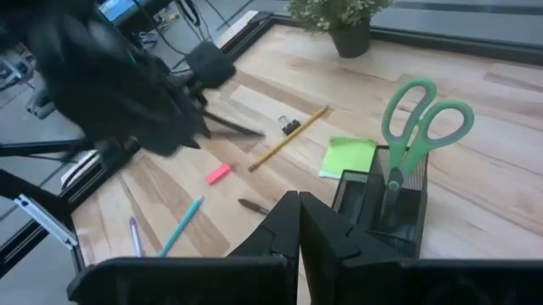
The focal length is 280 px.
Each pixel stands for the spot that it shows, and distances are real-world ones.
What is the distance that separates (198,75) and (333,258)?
0.28 metres

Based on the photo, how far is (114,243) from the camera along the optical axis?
0.53 metres

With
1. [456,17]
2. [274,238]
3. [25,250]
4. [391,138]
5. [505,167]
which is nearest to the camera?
[274,238]

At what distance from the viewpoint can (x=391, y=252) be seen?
0.06 meters

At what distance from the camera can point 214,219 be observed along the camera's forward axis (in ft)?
1.54

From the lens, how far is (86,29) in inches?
7.55

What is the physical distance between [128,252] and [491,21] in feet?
6.99

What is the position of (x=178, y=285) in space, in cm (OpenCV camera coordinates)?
(-1.2, 1.7, 3.6)

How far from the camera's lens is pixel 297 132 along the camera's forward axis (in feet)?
1.67

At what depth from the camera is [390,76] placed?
501 millimetres

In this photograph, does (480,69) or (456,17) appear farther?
(456,17)

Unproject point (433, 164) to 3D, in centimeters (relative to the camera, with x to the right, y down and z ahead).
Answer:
(22.2, 1.4, 37.7)

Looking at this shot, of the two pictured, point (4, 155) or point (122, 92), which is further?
point (4, 155)

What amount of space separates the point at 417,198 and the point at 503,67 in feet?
0.87

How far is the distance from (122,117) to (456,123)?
1.401ft

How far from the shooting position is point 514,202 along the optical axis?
12.38 inches

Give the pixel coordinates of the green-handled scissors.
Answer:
(417, 127)

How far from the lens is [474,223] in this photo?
318 mm
